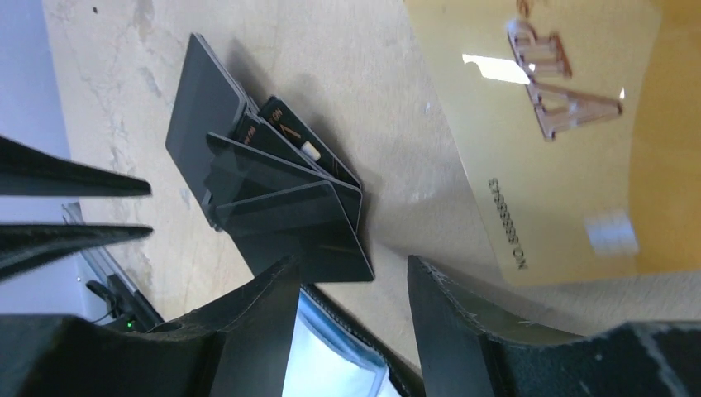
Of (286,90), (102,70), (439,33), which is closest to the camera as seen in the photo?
(439,33)

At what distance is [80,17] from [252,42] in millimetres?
286

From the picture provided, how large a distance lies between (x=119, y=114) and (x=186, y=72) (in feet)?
0.640

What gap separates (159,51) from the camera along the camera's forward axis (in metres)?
0.258

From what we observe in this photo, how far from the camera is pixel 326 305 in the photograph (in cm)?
19.3

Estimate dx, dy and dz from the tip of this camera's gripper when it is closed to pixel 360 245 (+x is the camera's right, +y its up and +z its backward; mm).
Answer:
(4, 7, -16)

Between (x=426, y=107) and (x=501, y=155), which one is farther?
(x=426, y=107)

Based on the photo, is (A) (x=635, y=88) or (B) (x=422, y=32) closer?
(A) (x=635, y=88)

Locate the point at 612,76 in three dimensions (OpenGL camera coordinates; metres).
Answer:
(0.053, 0.026, -0.073)

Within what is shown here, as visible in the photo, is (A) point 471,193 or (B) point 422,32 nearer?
(B) point 422,32

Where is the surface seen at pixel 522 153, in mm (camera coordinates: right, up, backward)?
(40, 12, -88)

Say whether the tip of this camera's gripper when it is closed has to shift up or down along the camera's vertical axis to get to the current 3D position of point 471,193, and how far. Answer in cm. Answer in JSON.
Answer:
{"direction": "up", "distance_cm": 3.0}

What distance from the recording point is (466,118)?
3.73 inches

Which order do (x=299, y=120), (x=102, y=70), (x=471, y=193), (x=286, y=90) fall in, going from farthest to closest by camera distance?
(x=102, y=70)
(x=286, y=90)
(x=299, y=120)
(x=471, y=193)

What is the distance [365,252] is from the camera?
0.170m

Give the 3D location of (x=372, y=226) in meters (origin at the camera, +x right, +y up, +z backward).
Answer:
(0.007, -0.010, -0.164)

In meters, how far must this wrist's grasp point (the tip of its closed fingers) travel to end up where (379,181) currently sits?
0.038

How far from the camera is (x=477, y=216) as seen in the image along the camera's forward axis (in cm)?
13.0

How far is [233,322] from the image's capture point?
0.246 ft

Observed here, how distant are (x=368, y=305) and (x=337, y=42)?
122 mm

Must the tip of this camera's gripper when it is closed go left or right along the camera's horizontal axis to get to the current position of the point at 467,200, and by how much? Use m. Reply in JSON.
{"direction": "right", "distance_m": 0.042}

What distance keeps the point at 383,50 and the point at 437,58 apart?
49mm

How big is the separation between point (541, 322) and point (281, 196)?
0.120 meters

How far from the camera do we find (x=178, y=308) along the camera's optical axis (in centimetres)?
35.6

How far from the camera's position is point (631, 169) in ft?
0.244

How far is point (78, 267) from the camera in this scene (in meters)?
0.613

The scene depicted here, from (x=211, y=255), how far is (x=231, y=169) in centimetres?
12.3
